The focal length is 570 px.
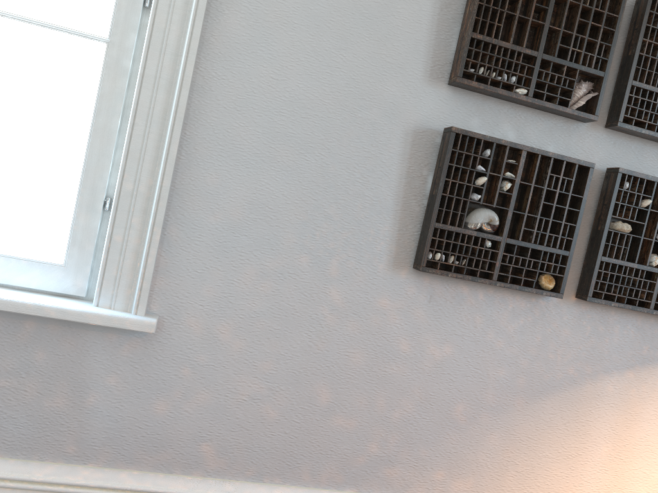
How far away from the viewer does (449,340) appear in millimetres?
1700

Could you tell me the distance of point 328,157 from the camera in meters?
1.59

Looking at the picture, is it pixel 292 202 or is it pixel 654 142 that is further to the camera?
pixel 654 142

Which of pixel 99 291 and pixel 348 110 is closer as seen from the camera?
pixel 99 291

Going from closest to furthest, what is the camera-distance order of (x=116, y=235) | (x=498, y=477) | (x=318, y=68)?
1. (x=116, y=235)
2. (x=318, y=68)
3. (x=498, y=477)

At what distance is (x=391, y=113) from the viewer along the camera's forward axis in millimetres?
1621

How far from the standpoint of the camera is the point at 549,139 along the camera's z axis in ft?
5.69

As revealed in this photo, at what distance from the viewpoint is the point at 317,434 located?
5.34 feet

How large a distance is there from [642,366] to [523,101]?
0.95 m

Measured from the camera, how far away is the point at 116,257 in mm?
1467

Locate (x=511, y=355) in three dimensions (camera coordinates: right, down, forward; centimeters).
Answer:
(56, 35, 175)

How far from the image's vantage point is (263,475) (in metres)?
1.60

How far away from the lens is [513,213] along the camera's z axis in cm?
170

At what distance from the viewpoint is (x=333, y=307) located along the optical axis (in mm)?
1616

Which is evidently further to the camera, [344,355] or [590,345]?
[590,345]

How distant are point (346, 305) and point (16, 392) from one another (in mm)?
884

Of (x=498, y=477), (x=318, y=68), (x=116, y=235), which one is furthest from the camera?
(x=498, y=477)

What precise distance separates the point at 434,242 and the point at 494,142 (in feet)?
1.08

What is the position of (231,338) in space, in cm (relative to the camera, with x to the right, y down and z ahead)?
(-27, 26, 156)

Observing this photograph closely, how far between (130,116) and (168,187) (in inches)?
8.2

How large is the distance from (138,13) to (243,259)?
0.70 meters

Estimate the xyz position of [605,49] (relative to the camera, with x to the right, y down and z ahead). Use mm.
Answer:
(829, -579, 1707)

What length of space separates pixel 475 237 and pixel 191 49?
36.8 inches
